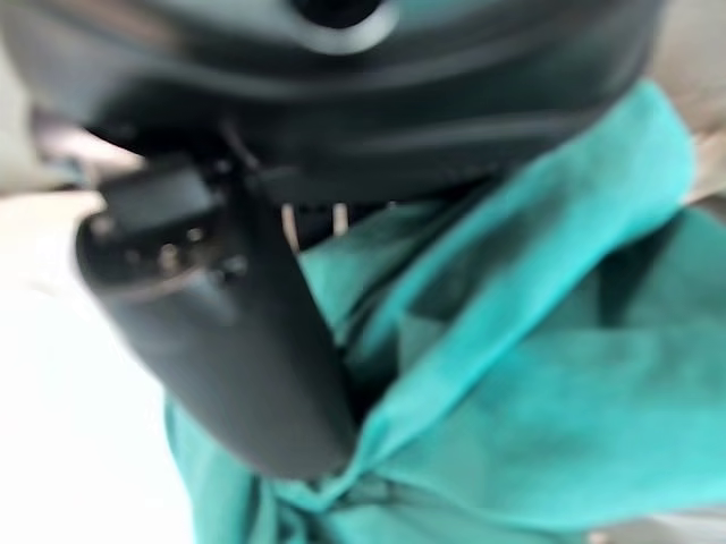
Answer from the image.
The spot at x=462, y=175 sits 6.8 cm from the camera.
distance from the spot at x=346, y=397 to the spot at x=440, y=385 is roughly 2.2 cm
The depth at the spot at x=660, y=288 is 8.8 cm.
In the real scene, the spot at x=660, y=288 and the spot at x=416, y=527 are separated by 9.0 cm, point to point.
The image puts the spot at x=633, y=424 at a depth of 8.2 cm.
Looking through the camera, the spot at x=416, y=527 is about 9.3 cm away.
